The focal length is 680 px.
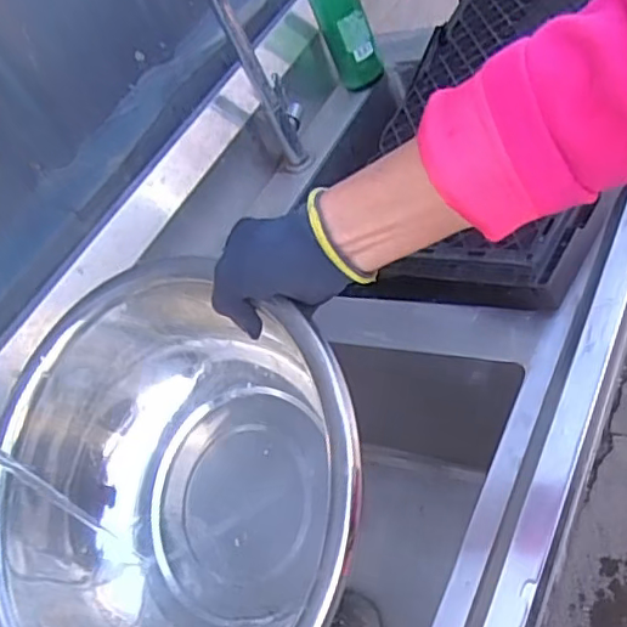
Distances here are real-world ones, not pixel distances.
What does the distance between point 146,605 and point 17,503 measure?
13.7 centimetres

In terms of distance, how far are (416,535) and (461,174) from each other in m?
0.548

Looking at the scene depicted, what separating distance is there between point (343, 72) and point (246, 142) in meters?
0.217

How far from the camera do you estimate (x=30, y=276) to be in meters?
0.807

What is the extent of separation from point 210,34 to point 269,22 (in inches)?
5.06

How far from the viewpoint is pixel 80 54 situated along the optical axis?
0.916m

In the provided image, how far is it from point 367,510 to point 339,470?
457 mm

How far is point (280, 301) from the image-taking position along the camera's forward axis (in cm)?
47.2

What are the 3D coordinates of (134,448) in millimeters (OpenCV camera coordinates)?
(-164, 128, 646)

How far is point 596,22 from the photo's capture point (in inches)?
13.40

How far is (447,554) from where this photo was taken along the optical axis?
78.2 centimetres

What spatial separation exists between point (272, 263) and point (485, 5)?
2.436ft

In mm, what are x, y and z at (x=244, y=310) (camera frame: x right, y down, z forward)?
(-46, 0, 496)

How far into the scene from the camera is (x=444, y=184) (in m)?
0.399

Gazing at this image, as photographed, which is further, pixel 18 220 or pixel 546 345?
pixel 18 220

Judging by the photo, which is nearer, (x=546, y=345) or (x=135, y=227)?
(x=546, y=345)

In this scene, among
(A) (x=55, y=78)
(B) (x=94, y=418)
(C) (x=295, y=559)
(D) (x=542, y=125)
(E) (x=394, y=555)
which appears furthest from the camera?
(A) (x=55, y=78)

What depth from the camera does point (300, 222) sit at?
0.439 metres

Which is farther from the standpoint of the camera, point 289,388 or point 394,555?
point 394,555

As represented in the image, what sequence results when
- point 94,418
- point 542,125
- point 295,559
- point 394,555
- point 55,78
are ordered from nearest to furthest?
point 542,125 < point 295,559 < point 94,418 < point 394,555 < point 55,78

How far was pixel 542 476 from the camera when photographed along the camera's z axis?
54.4 cm

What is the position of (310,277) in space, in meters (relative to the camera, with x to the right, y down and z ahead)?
(0.000, -0.021, 0.451)

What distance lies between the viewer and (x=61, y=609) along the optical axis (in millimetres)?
558
